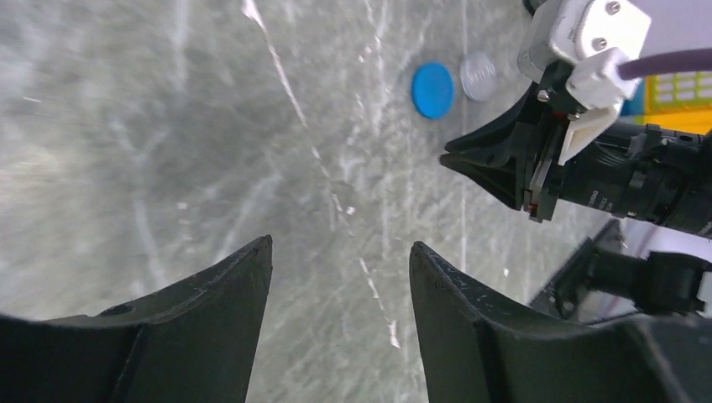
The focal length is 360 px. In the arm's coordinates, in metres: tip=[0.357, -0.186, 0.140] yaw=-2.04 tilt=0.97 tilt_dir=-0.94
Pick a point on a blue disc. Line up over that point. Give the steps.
Blue disc: at (433, 88)
Going straight down, the gripper lands at: (248, 218)
Gap right in the image ~ 0.168 m
Gap up in the image ~ 0.112 m
Image right, in the arm's axes = (cos(yaw), sin(yaw)) = (cos(-2.04), sin(-2.04)) = (-0.452, -0.892)
Image up, in the arm's axes = (-sin(yaw), cos(yaw)) = (0.892, -0.452)
Move = gap right * image right + gap up * image up = 0.168 * (-0.452, -0.892) + 0.112 * (0.892, -0.452) = (0.024, -0.200) m
Goal = tip + move = (0.357, -0.186) + (0.024, -0.200) = (0.381, -0.386) m
Length of the move = sqrt(0.024**2 + (-0.200)**2) = 0.201 m
Already lined up (within 0.02 m)? 0.201 >= 0.02, so no
